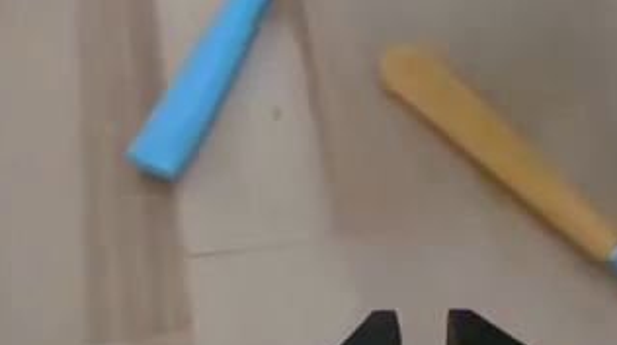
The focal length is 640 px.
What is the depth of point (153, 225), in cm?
17.8
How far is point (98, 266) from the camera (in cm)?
17.2
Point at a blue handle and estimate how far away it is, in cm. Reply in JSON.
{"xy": [163, 147], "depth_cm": 17.6}
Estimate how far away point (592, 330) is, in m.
0.198
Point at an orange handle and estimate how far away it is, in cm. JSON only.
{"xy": [418, 76], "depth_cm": 20.3}
